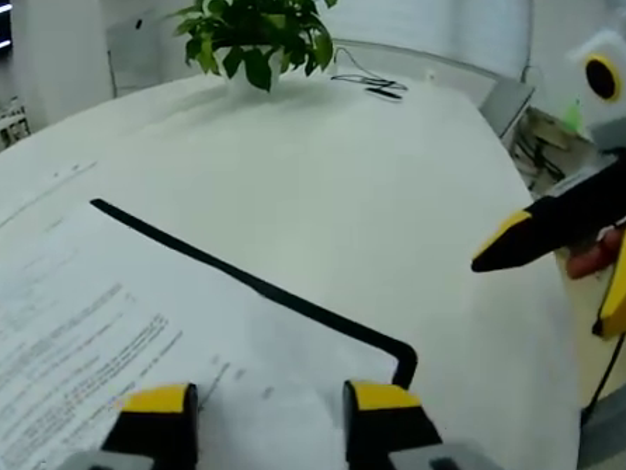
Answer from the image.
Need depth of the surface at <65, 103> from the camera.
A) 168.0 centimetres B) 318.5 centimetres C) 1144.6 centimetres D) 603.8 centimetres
A)
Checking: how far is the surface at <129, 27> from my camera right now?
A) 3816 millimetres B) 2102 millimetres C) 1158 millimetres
B)
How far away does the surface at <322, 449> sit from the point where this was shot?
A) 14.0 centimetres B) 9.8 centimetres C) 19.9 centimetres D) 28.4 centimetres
B)
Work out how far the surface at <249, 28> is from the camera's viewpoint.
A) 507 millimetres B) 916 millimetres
A)
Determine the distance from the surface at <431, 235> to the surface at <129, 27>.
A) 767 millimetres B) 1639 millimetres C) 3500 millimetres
C)
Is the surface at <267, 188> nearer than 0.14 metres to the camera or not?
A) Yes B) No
B)
